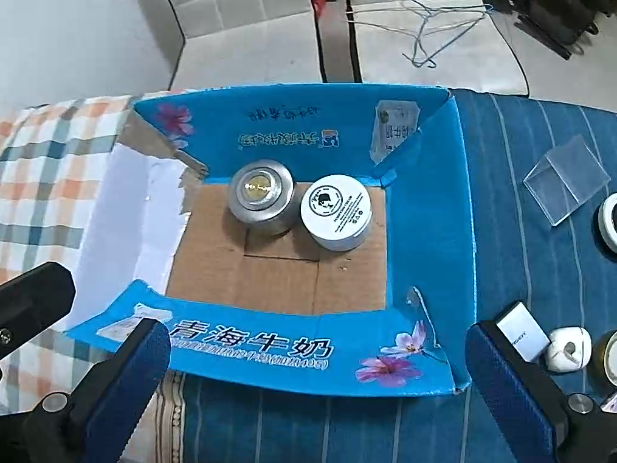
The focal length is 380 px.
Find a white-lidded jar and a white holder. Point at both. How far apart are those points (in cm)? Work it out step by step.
White-lidded jar: at (336, 212), depth ≈ 35.9 cm
White holder: at (570, 349), depth ≈ 29.9 cm
Gap in the image plane ≈ 27.4 cm
Depth gap = 35.9 − 29.9 = 6.0 cm
Distance = √(gap in the image plane² + depth gap²) = √(27.4² + 6.0²) = 28.0 cm
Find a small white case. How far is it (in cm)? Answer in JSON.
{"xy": [523, 337], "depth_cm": 30.7}
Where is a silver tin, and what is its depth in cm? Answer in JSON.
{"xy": [260, 193], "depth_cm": 36.6}
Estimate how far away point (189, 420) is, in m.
0.34
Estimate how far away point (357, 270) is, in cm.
37.5
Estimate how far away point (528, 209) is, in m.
0.38
